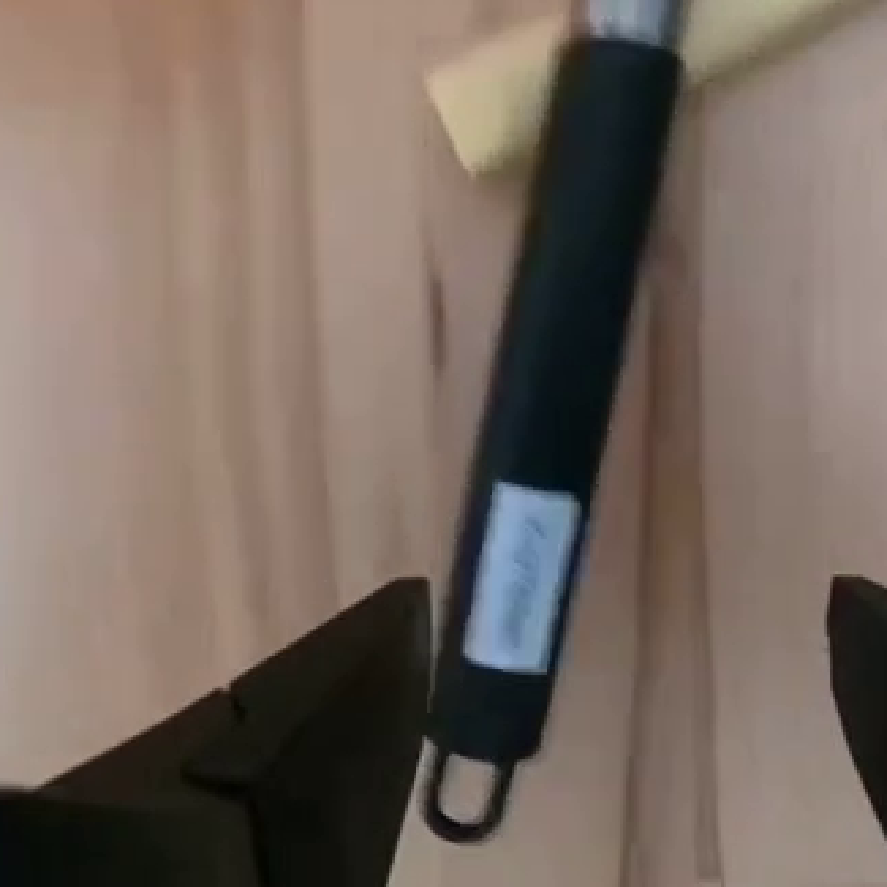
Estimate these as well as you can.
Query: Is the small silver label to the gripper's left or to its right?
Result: left
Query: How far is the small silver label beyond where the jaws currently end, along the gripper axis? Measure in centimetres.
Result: 2.4
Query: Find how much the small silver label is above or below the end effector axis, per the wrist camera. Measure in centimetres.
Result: up 0.4
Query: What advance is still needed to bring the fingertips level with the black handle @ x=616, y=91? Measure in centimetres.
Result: 4.2
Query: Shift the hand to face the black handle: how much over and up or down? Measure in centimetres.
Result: left 0.1 and up 6.4
